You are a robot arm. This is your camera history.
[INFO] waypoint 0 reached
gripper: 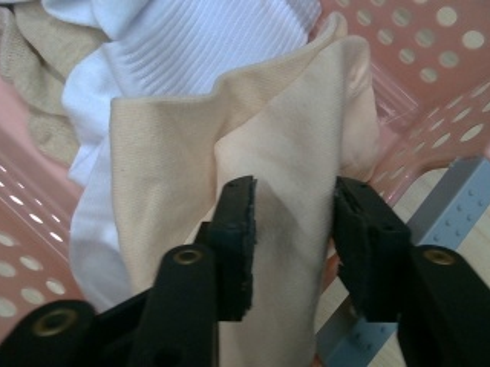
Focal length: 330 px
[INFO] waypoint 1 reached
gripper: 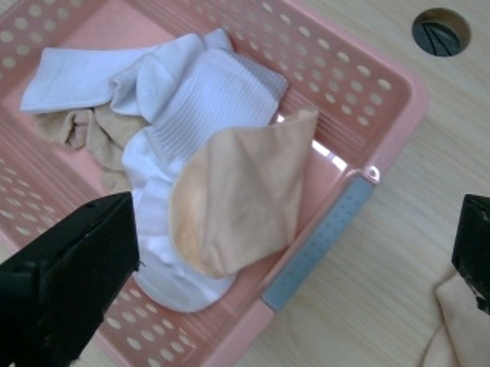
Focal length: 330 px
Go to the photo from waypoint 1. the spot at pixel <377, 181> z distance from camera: 16.6 cm
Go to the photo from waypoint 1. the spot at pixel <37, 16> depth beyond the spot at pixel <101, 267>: 20.1 cm
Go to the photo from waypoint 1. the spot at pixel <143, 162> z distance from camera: 23.9 cm
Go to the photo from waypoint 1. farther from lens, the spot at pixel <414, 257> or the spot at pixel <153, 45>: the spot at pixel <153, 45>
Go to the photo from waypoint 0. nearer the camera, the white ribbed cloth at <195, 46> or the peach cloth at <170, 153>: the peach cloth
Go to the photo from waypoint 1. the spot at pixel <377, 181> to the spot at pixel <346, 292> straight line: 10.2 cm
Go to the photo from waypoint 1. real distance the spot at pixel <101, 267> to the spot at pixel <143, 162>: 17.3 cm
